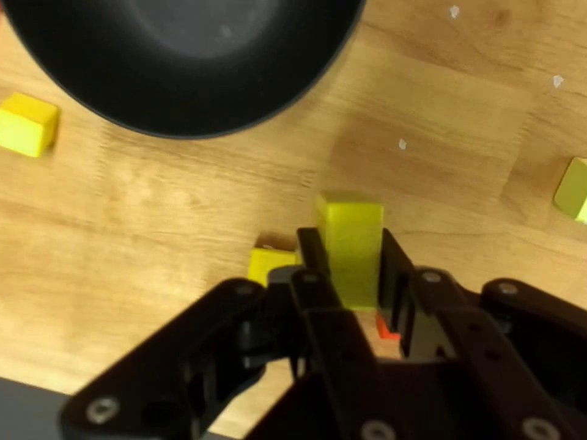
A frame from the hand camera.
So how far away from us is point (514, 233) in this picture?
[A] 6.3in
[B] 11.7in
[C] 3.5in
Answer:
[B]
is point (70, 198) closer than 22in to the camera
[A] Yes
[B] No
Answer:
[A]
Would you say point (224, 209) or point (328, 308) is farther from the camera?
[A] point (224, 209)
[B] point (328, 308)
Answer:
[A]
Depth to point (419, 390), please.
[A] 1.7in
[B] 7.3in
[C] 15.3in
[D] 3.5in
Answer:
[D]
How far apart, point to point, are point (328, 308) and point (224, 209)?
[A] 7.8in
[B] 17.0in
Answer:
[A]
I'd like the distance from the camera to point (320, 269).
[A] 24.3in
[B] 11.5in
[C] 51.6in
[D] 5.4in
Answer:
[D]
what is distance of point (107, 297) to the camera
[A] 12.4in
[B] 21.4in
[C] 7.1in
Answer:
[A]
